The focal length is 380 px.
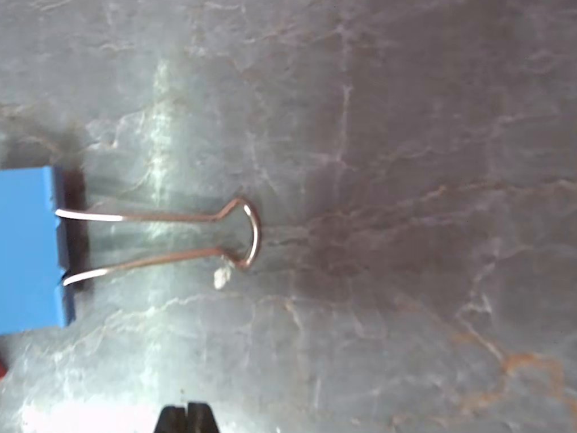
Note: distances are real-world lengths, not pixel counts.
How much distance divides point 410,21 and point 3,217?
139 millimetres

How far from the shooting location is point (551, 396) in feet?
0.472

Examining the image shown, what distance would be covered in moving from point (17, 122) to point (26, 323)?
67 millimetres

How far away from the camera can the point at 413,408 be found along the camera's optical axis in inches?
5.54

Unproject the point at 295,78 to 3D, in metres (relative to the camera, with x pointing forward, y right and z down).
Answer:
(0.127, 0.001, -0.041)

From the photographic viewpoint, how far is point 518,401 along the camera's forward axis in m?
0.143

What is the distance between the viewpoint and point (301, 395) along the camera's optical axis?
5.40 inches

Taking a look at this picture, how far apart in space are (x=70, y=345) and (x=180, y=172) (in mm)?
74

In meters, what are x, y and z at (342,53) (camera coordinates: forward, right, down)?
(0.128, 0.015, -0.047)

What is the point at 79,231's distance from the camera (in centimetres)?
12.5

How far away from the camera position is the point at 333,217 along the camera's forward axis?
0.434 feet

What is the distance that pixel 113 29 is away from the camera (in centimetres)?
11.9

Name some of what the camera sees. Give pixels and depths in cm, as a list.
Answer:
- blue clip [11, 255]: 10.6 cm

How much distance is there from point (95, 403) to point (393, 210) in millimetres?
123

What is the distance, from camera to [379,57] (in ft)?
0.423
